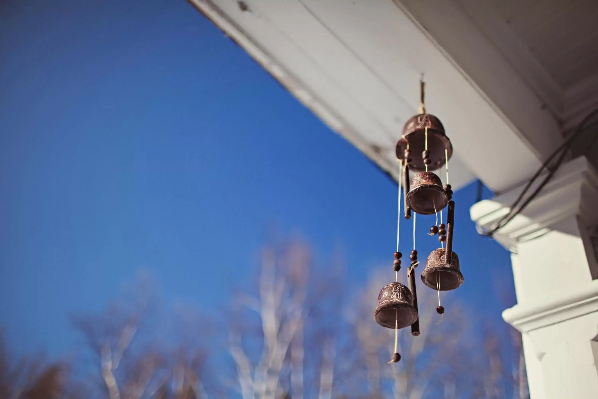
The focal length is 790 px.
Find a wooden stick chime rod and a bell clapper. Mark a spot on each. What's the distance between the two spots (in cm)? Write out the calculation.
Wooden stick chime rod: at (449, 232), depth ≈ 91.1 cm
Bell clapper: at (396, 340), depth ≈ 85.0 cm
Difference across the image ≈ 13.3 cm
Depth difference = 91.1 - 85.0 = 6.1 cm
Distance = sqrt(difference across the image^2 + depth difference^2) = sqrt(13.3^2 + 6.1^2) = 14.6 cm
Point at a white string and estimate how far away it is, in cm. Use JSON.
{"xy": [398, 218], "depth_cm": 94.9}
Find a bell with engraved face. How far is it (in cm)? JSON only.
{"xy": [420, 144], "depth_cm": 104.2}
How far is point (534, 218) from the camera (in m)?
1.13
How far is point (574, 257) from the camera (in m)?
1.07
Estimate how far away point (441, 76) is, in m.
1.09
